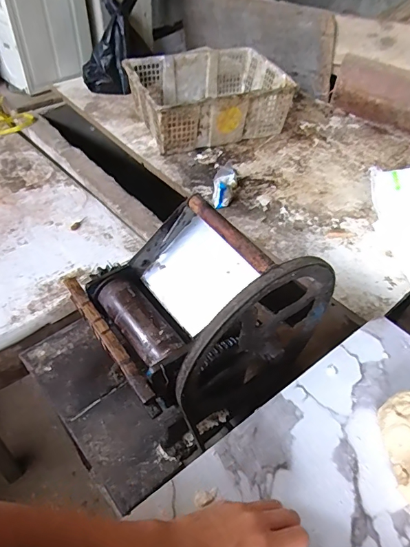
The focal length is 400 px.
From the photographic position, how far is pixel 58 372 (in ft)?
2.425

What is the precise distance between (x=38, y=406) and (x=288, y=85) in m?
1.291

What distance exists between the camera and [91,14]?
1.557 m

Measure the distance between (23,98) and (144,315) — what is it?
4.306ft

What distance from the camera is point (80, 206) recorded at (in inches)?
43.58

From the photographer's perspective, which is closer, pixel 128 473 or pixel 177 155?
pixel 128 473

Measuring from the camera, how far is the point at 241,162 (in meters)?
1.221

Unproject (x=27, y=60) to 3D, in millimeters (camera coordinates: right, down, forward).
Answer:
(-646, -773, 1456)

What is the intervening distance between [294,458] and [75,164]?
1.099 meters

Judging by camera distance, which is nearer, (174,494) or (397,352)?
(174,494)

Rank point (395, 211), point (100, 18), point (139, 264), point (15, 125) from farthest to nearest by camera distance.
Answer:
point (100, 18) → point (15, 125) → point (395, 211) → point (139, 264)

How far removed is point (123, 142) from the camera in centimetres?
127.5

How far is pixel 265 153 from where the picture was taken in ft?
4.161

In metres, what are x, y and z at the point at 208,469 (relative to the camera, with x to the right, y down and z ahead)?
(0.003, 0.203, 0.415)

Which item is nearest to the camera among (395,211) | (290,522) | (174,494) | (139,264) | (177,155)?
(290,522)

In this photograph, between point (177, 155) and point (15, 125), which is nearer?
point (177, 155)

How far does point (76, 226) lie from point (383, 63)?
1.132 metres

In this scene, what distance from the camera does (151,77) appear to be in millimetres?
1359

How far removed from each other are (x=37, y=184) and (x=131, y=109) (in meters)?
0.458

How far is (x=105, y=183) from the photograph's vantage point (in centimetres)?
115.7

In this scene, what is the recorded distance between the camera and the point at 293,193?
1124 millimetres

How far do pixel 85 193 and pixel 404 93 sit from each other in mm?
1095

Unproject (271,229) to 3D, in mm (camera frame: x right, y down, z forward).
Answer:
(168, -111, 1016)
